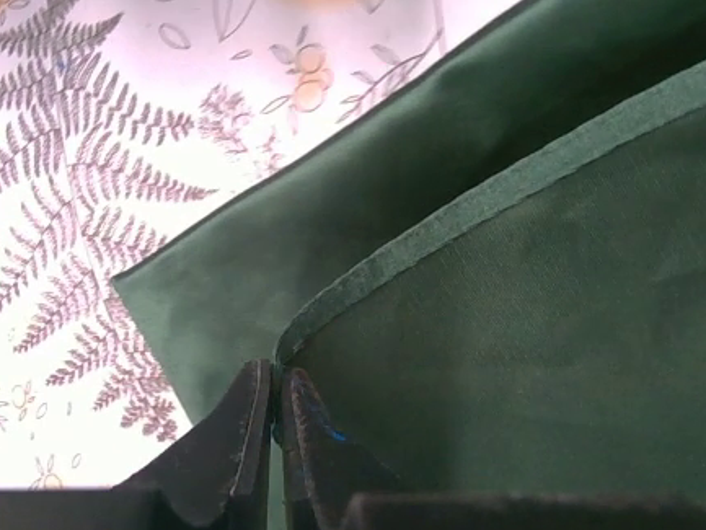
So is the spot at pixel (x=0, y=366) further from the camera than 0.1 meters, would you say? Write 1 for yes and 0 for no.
1
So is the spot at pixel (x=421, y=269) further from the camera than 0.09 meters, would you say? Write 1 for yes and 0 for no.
1
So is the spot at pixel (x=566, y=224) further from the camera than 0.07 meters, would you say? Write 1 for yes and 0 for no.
1
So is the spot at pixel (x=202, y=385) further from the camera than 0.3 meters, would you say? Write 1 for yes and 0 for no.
0
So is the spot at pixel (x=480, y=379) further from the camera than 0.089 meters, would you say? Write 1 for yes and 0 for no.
1
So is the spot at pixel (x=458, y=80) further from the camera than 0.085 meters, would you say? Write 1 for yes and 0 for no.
1
